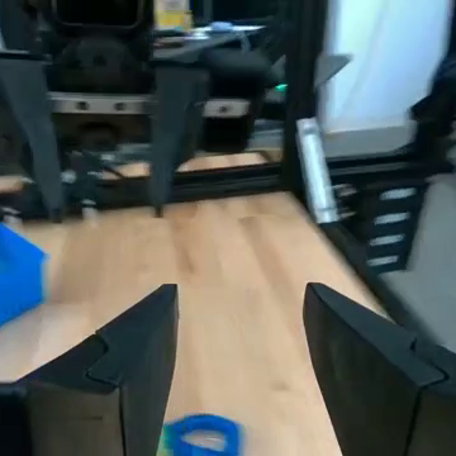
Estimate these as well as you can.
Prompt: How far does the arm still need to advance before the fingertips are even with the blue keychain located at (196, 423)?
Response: 13.9 cm.

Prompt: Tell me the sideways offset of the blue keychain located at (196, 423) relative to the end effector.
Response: 1.8 cm left.

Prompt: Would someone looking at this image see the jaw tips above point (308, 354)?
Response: Yes.

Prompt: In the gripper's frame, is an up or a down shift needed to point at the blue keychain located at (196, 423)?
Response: Down.

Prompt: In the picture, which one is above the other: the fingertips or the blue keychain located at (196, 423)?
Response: The fingertips.

